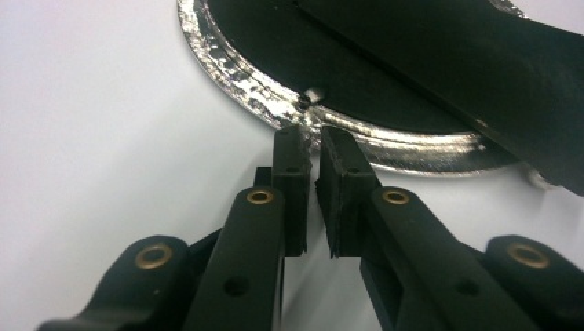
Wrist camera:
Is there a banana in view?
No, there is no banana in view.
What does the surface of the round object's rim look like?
It is shiny and bumpy, with bright, uneven highlights.
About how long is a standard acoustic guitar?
About 1 metre
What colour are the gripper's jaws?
Black
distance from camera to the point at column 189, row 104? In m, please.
0.126 m
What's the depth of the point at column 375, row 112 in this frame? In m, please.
0.103 m
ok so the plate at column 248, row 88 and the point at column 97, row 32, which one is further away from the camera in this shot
the point at column 97, row 32
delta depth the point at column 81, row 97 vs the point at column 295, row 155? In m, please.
0.043 m
